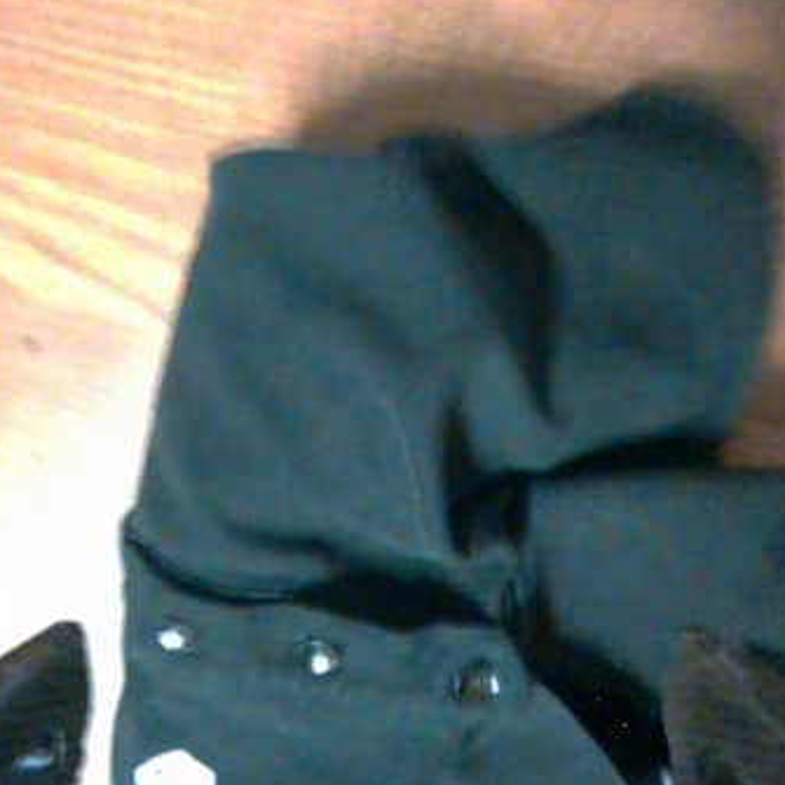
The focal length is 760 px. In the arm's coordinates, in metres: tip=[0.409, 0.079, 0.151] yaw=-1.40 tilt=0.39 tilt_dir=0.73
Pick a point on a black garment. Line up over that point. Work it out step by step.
Black garment: at (441, 500)
Where the gripper would land: (467, 506)
Gap right in the picture ≈ -0.006 m
Gap up in the picture ≈ 0.003 m
Picture right, in the arm's axes = (cos(yaw), sin(yaw)) = (cos(-1.40), sin(-1.40)) = (0.170, -0.985)
Picture up, in the arm's axes = (-sin(yaw), cos(yaw)) = (0.985, 0.170)
Move = gap right × picture right + gap up × picture up = -0.006 × (0.170, -0.985) + 0.003 × (0.985, 0.170) = (0.002, 0.006) m
New position = tip + move = (0.409, 0.079) + (0.002, 0.006) = (0.411, 0.085) m
Length of the move = √(0.002² + 0.006²) = 0.006 m
Already lined up (within 0.02 m)? 0.006 < 0.02, so yes
